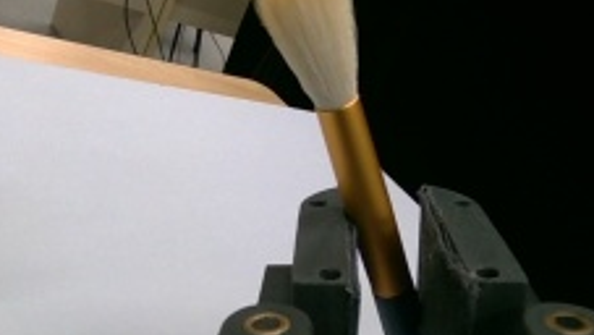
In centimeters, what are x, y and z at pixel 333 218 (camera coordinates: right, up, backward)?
(0.6, -0.9, -9.5)

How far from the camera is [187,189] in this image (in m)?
0.356

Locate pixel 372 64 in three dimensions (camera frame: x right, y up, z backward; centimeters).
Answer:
(19.8, 26.4, -147.6)

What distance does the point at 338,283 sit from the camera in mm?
76

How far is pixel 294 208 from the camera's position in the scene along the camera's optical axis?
40.1 cm

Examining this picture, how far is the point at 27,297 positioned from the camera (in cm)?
23.1

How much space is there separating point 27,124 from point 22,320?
0.493 feet

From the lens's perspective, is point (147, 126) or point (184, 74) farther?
point (184, 74)

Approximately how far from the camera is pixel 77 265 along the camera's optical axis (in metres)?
0.259

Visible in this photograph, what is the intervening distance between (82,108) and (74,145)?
1.94 inches

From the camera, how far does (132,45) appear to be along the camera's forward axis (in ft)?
5.373

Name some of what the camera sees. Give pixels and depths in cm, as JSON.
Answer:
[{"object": "brush", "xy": [362, 171], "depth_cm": 9.3}]

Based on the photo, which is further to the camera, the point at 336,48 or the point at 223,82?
the point at 223,82

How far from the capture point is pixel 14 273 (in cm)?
23.9

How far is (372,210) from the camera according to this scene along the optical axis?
0.094m

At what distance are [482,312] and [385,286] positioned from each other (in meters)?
0.024

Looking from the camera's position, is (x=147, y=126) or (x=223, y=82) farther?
(x=223, y=82)

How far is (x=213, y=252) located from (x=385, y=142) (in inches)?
45.00
